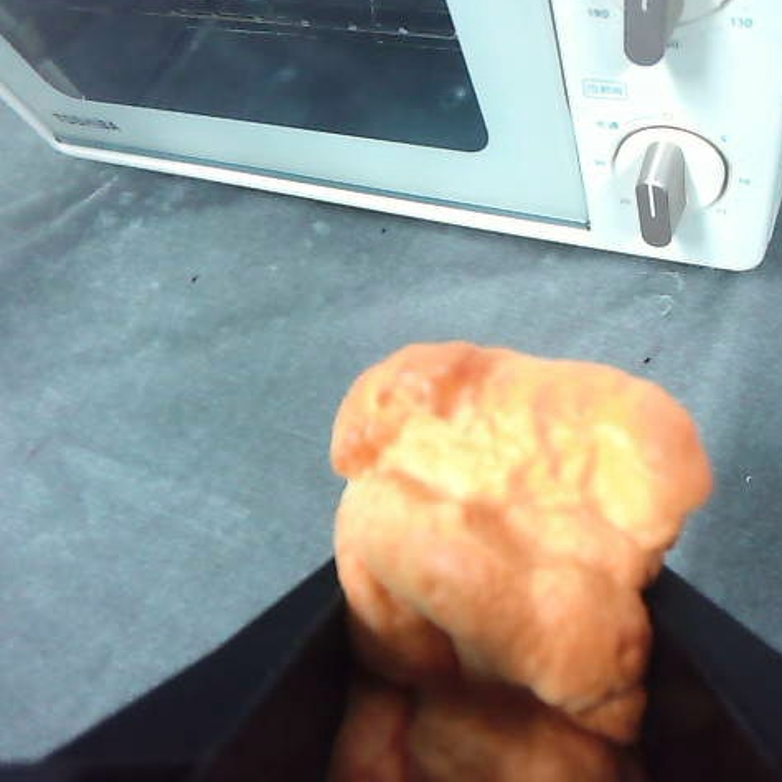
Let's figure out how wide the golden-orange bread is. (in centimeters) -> 4.0
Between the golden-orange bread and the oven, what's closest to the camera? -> golden-orange bread
